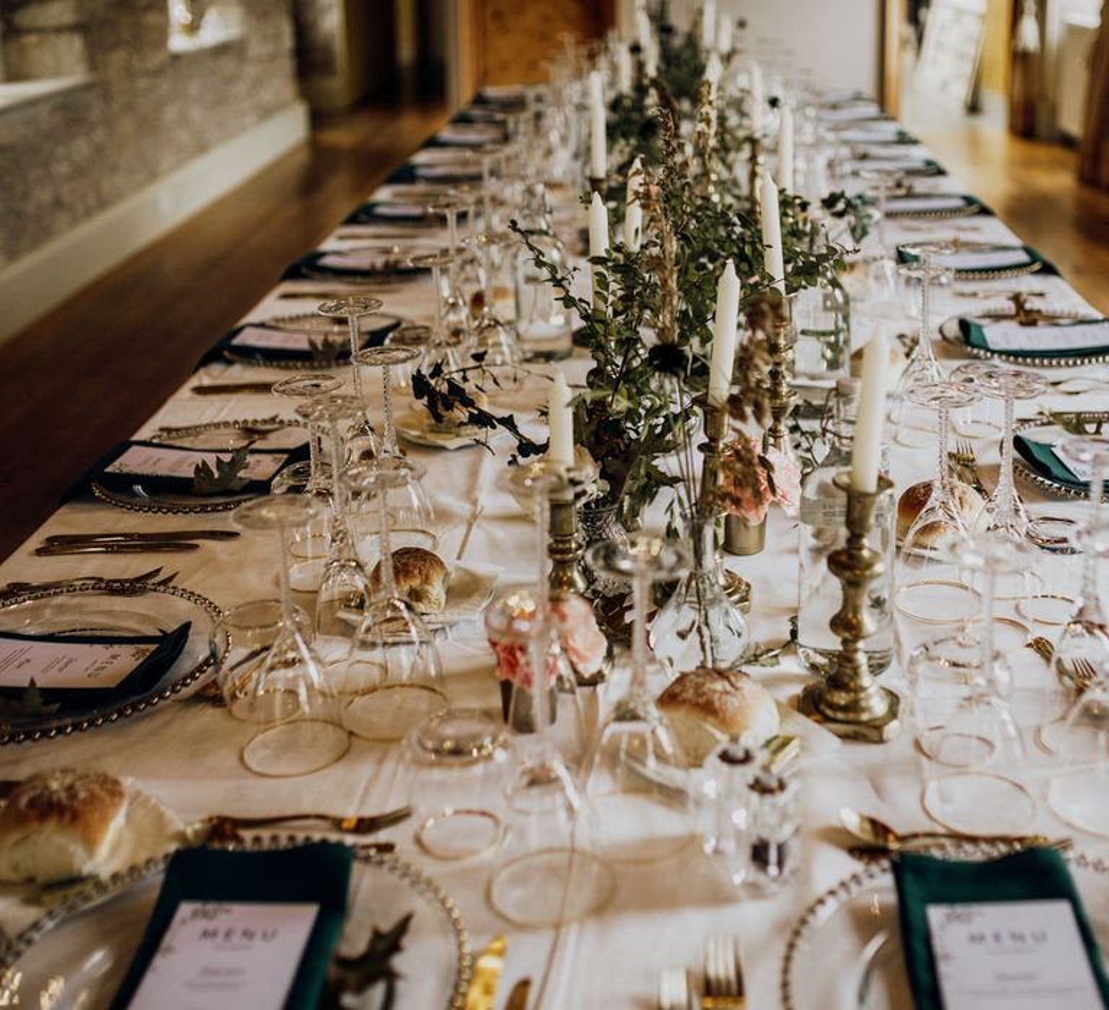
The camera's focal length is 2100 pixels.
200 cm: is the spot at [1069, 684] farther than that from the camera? no
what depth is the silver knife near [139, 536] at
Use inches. It's 72.1 in away.
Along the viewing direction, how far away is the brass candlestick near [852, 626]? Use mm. Depth: 1469 mm.
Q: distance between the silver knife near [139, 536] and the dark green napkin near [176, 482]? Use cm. Around 9.8 cm.
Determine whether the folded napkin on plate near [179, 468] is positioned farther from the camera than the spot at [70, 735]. yes
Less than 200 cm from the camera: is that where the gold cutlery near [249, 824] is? yes
